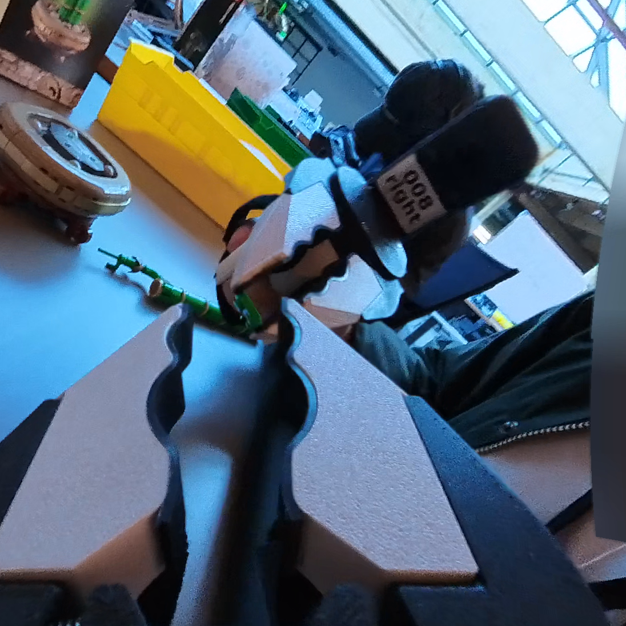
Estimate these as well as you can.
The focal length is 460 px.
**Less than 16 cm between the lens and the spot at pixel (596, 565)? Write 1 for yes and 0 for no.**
0

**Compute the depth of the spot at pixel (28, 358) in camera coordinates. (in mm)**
About 219 mm

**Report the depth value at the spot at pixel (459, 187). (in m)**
About 0.275 m

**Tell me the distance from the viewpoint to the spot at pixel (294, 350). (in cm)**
About 10.9 cm

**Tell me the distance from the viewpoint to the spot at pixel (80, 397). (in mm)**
About 87 mm

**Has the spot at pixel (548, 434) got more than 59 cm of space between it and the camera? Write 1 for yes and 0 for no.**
0

